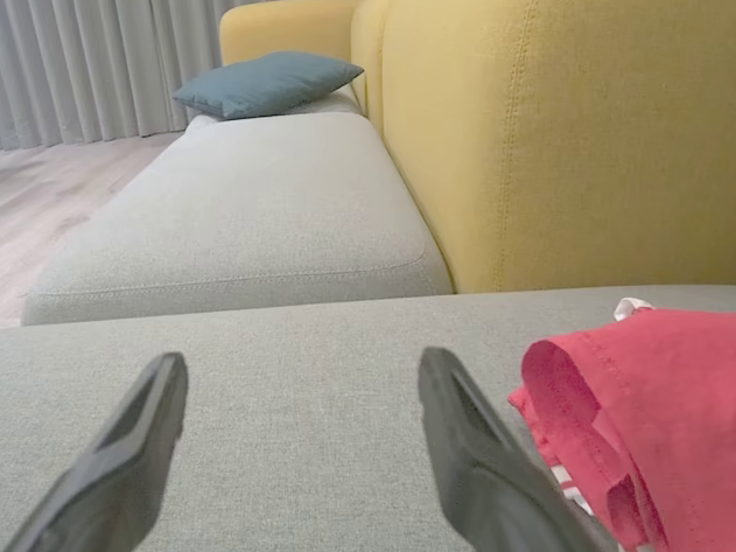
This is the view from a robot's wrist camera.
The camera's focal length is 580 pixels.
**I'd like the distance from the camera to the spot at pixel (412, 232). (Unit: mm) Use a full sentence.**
In this image, the depth of the spot at pixel (412, 232) is roughly 793 millimeters.

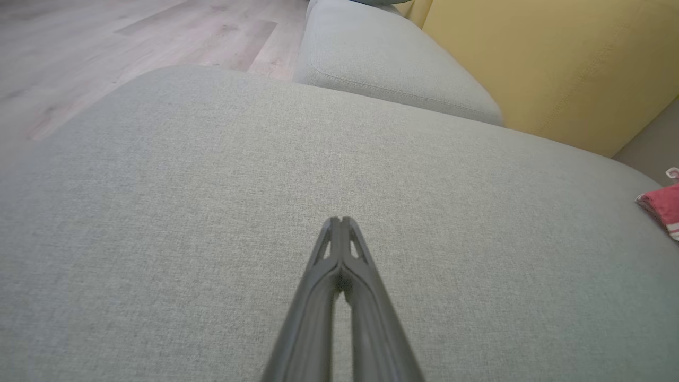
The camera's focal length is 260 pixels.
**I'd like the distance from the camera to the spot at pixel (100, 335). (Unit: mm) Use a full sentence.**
In this image, the depth of the spot at pixel (100, 335) is roughly 143 millimeters.

